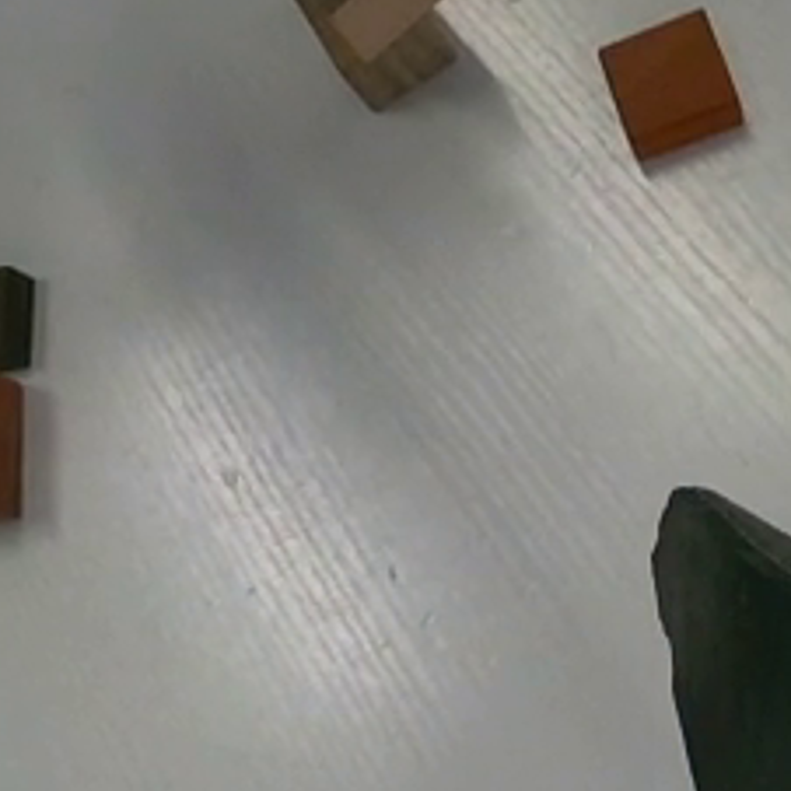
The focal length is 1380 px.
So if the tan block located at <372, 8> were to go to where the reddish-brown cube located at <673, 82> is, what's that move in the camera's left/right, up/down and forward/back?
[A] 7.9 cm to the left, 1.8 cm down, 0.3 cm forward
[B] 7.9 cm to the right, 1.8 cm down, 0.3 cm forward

B

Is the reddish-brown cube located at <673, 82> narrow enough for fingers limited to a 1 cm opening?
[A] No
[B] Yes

A

